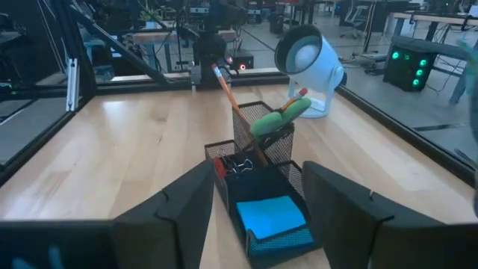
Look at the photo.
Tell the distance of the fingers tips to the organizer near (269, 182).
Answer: It measures 0.238 m.
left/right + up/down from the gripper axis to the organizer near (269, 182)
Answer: The gripper should go 0.033 m right and 0.126 m down.
